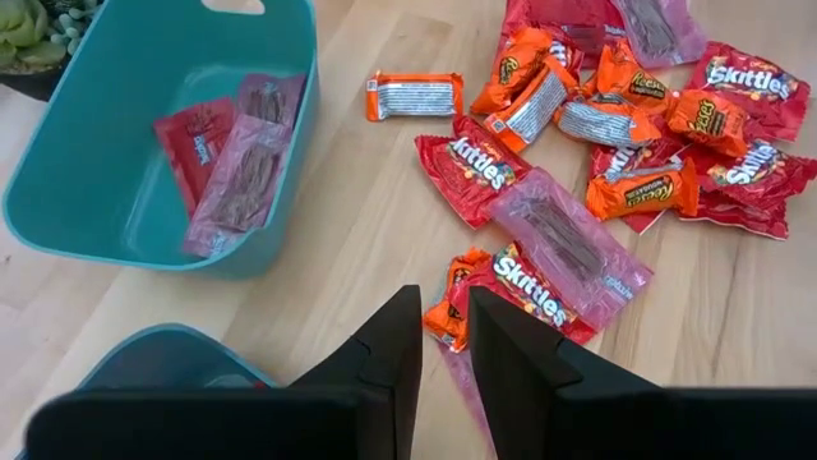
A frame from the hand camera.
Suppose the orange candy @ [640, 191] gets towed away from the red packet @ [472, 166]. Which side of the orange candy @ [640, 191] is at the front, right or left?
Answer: right
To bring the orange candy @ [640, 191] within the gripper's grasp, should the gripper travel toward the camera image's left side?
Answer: no
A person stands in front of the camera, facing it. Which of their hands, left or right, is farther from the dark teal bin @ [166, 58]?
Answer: left
